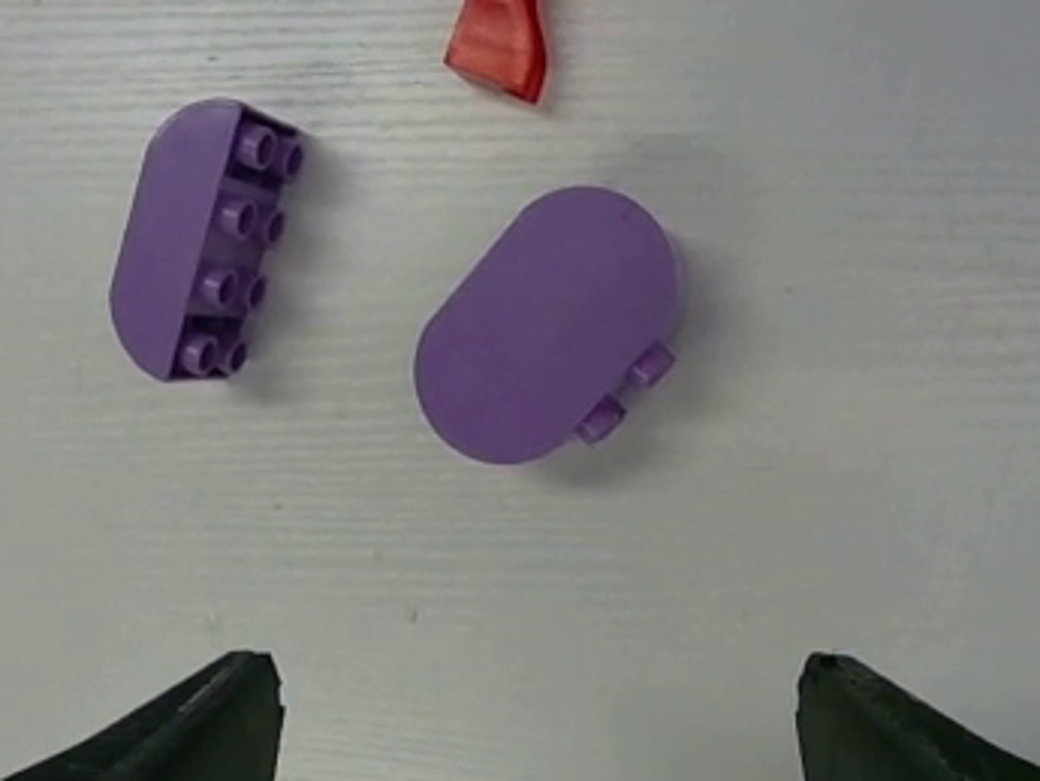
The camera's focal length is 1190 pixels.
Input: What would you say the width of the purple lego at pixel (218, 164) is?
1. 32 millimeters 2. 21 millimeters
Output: 1
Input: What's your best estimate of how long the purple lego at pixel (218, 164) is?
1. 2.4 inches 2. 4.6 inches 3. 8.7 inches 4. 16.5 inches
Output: 1
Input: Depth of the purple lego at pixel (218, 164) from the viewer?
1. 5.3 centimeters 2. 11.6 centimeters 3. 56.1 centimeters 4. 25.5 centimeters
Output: 4
